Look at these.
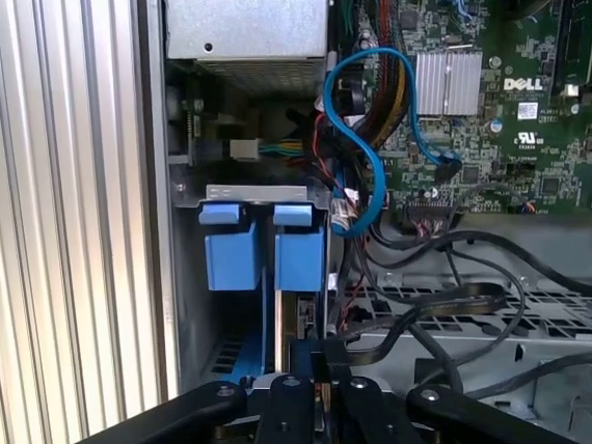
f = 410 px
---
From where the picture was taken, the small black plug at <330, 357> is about 138mm away.
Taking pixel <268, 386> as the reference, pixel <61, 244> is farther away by 241mm.
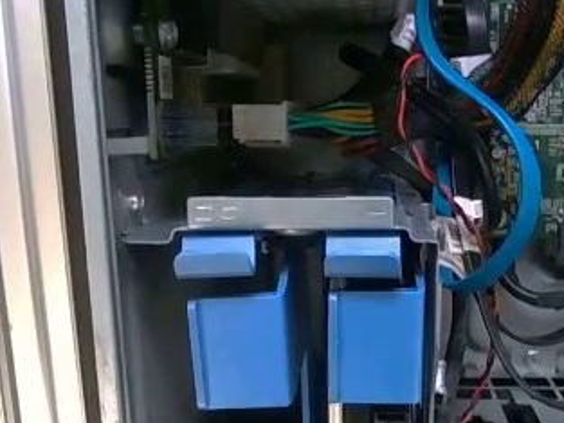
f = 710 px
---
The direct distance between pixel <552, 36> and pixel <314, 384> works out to 122mm.
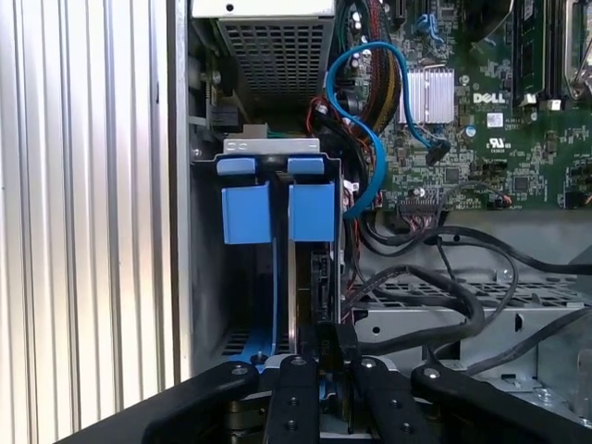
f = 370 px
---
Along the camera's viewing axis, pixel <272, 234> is 176mm out.
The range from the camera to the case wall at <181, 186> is 158mm.
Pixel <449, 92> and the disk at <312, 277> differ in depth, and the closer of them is the disk at <312, 277>.
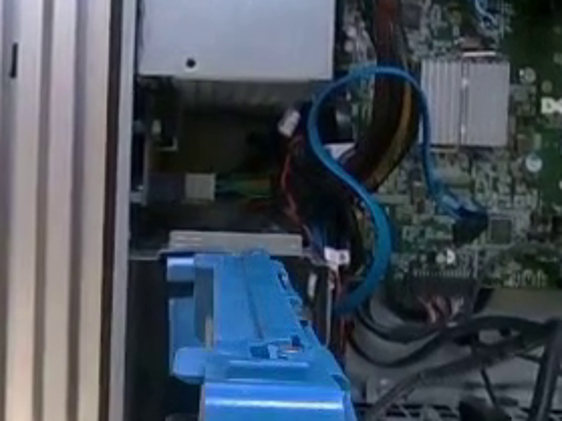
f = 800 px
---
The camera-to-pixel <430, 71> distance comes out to 399mm.
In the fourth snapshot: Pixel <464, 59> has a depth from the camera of 405mm.
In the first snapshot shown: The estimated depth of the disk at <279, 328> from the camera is 195mm.
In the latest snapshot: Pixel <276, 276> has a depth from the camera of 202mm.
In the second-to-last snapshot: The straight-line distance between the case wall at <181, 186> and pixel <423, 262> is 229mm.
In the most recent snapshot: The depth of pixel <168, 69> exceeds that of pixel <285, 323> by 96mm.
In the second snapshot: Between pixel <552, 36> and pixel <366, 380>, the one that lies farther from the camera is pixel <552, 36>.
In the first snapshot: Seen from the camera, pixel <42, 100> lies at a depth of 332mm.
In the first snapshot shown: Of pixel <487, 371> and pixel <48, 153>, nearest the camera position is pixel <487, 371>.
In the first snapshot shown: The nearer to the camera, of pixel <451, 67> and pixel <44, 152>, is pixel <451, 67>.
